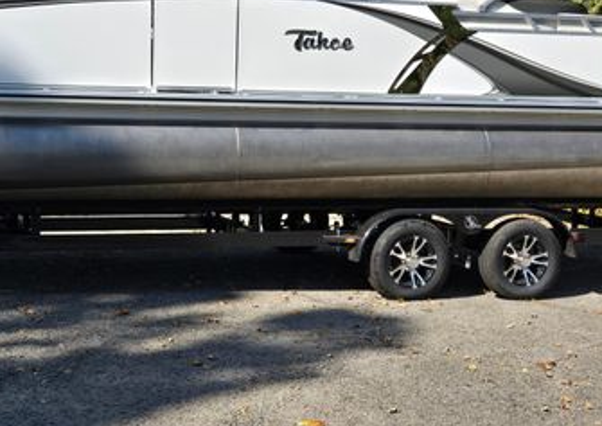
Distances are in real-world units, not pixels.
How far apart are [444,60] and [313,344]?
2.49 meters

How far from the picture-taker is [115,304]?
7530 millimetres

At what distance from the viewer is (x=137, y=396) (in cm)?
563

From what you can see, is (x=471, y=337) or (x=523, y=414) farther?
(x=471, y=337)

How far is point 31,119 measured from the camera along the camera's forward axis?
701 centimetres

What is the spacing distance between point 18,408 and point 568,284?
5.16m

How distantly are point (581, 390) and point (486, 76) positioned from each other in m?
2.81

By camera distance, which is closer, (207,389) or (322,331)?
(207,389)

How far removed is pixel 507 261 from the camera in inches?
328

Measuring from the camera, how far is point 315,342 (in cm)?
684

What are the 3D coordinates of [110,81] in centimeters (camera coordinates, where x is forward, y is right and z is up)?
(739, -130, 90)

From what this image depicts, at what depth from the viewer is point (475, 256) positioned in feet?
27.5

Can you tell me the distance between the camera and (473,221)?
814 cm

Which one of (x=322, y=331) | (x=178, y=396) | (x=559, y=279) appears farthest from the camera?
(x=559, y=279)

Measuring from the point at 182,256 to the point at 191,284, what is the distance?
3.63ft

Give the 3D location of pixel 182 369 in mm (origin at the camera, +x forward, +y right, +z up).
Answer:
(6134, -665, -873)

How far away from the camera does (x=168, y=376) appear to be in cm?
599

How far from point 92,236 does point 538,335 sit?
3118 millimetres

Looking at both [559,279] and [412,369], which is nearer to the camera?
[412,369]

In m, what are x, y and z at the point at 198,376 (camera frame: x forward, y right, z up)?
(6.02, -0.56, -0.90)

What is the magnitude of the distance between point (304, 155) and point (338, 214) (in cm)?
139

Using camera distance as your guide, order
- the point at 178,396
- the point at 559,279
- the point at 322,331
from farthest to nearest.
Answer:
the point at 559,279 → the point at 322,331 → the point at 178,396

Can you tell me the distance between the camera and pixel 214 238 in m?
7.81
